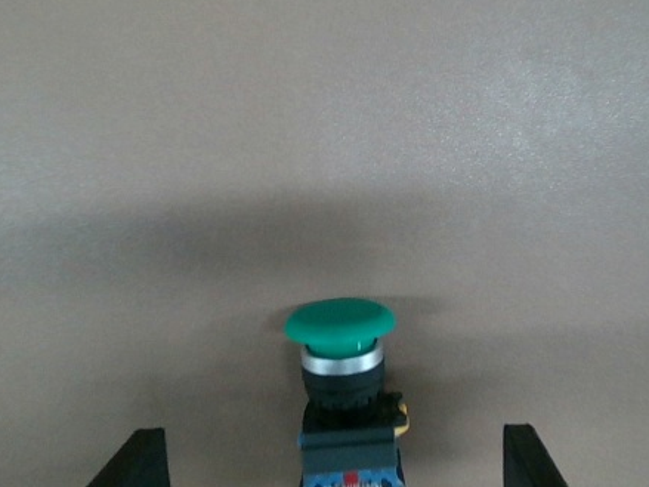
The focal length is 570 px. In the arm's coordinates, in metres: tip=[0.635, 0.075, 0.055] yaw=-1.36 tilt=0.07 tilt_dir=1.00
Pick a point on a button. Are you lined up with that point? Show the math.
Button: pixel (343, 421)
Where the gripper would land: (345, 394)
Offset right in the image: about -0.001 m
Offset up in the image: about -0.010 m
Image right, in the arm's axes = (cos(yaw), sin(yaw)) = (cos(-1.36), sin(-1.36)) = (0.209, -0.978)
Image up, in the arm's axes = (-sin(yaw), cos(yaw)) = (0.978, 0.209)
Move = offset right * image right + offset up * image up = -0.001 * (0.209, -0.978) + (-0.010) * (0.978, 0.209) = (-0.010, -0.001) m
Target = tip + move = (0.635, 0.075) + (-0.010, -0.001) = (0.625, 0.074) m
Distance to move = sqrt((-0.010)^2 + (-0.001)^2) = 0.010 m
Lined up (within 0.02 m)? 0.010 < 0.02, so yes
